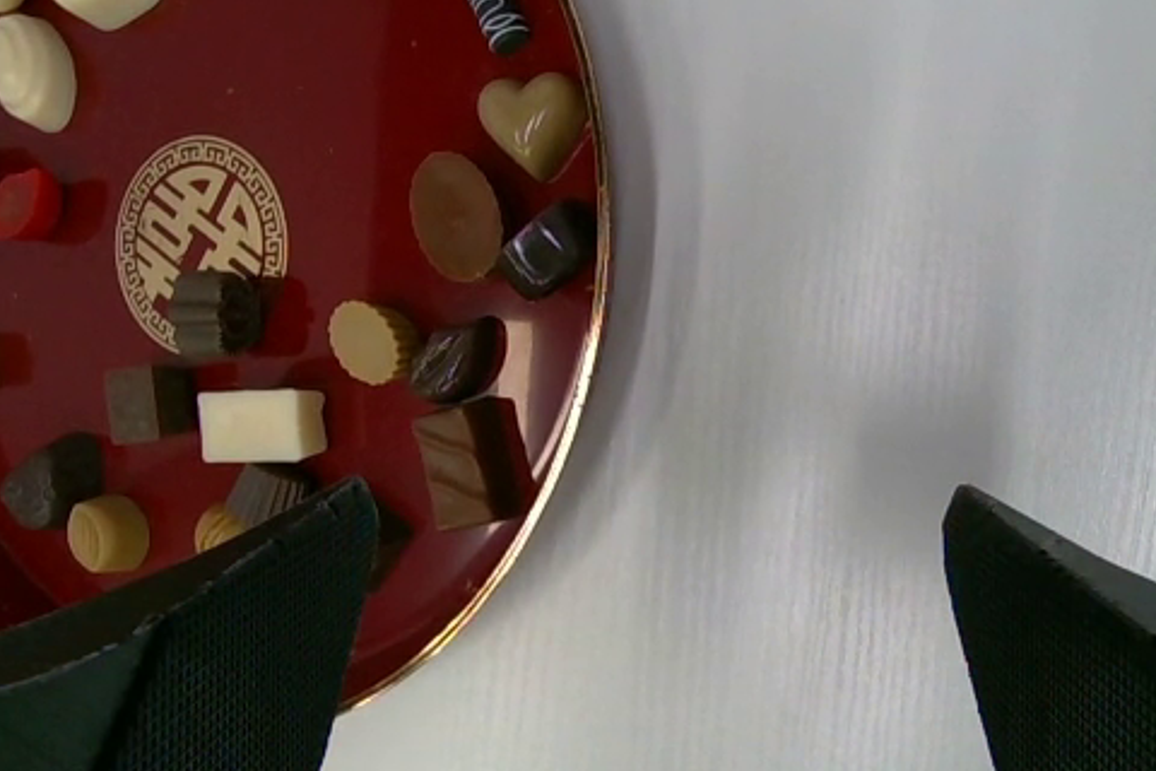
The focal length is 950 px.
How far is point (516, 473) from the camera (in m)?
0.262
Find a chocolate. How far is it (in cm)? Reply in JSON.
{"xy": [261, 425], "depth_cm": 27.4}
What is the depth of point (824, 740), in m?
0.246
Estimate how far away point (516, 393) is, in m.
0.263
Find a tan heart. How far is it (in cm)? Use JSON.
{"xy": [535, 124], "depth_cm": 24.7}
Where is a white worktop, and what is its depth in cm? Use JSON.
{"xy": [983, 179], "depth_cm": 22.5}
